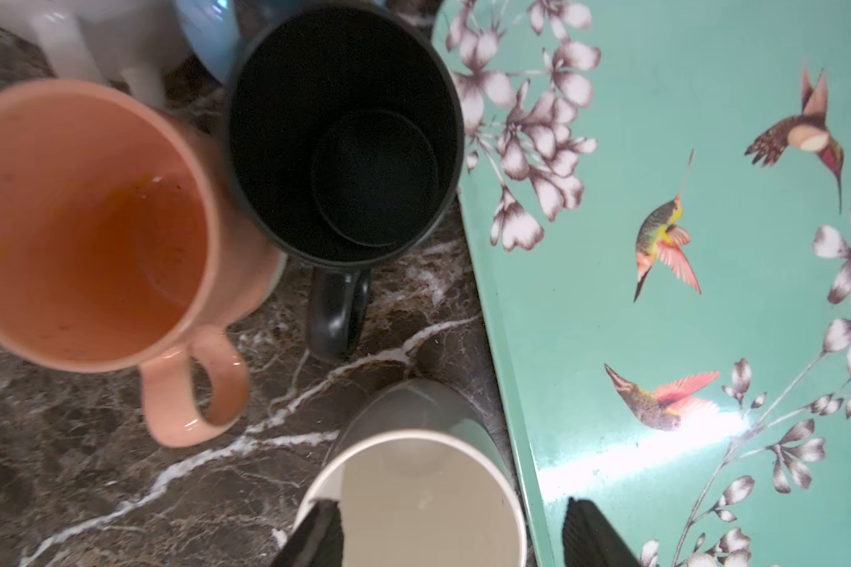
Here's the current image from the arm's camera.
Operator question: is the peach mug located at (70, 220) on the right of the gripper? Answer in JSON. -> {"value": false}
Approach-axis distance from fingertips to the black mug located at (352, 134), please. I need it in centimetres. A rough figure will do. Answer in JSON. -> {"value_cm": 17}
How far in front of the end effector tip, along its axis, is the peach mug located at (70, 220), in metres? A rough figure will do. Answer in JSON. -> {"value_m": 0.11}
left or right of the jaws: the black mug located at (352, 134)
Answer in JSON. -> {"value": "left"}
